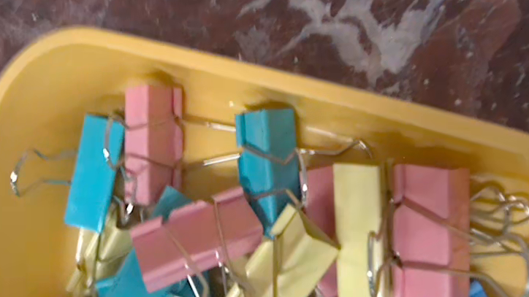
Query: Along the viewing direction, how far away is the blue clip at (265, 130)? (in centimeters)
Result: 21
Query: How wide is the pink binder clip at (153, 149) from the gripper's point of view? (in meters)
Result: 0.03
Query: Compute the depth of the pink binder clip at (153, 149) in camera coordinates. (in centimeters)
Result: 22
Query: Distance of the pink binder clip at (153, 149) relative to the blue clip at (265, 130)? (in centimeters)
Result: 5
